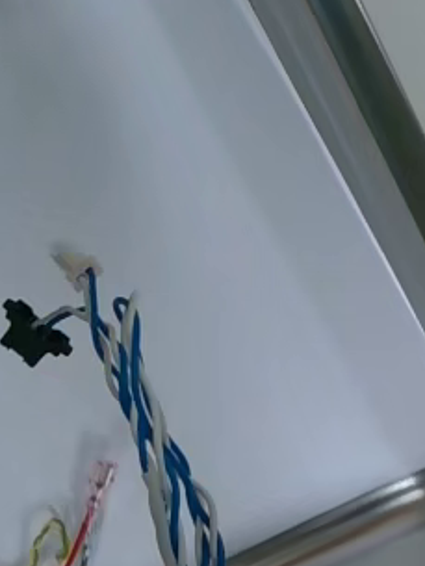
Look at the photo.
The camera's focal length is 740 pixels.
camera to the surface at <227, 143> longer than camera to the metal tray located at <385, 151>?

Yes.

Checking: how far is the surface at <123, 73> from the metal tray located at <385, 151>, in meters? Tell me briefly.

From the surface at <123, 73> to the metal tray located at <385, 151> it is 0.08 m.

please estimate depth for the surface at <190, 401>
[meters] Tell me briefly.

Measured from the camera, the surface at <190, 401> is 0.24 m away.

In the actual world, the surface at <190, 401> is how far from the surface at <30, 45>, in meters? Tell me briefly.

Between the surface at <190, 401> and the surface at <30, 45>, the distance is 0.12 m.

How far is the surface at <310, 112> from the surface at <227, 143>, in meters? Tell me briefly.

The distance of the surface at <310, 112> from the surface at <227, 143> is about 0.03 m.

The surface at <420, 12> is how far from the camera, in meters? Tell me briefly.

The depth of the surface at <420, 12> is 0.23 m.

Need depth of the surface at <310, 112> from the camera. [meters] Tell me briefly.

The range from the camera to the surface at <310, 112> is 0.23 m.

